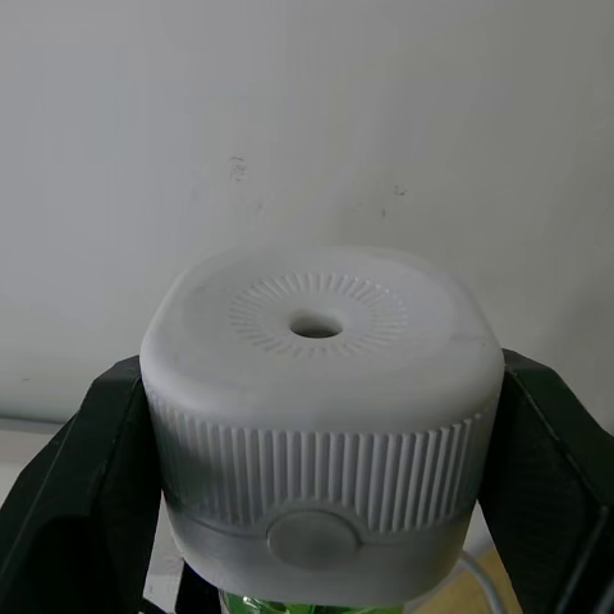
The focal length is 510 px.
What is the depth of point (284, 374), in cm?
6.8
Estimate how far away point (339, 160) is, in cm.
18.3
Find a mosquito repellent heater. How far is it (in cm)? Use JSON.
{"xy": [324, 380], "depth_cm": 6.7}
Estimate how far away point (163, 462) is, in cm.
7.9
